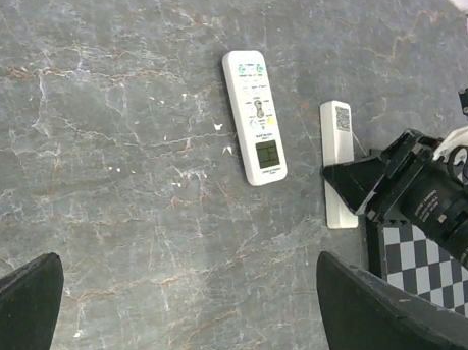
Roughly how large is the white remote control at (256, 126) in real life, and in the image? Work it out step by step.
Physical size ≈ 13.0 cm
Edge pixels: (241, 51), (269, 183)
Apparent size = √((269 − 241)² + (183 − 51)²) = 135 px
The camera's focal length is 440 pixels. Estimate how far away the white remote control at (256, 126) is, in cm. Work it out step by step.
Depth = focal length × physical size / apparent size = 440 × 13.0 / 135 = 42.4 cm
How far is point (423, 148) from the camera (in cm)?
40.9
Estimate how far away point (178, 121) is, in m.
0.40
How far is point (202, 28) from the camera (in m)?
0.42
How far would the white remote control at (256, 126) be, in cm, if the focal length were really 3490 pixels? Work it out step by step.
Depth = focal length × physical size / apparent size = 3490 × 13.0 / 135 = 336.1 cm
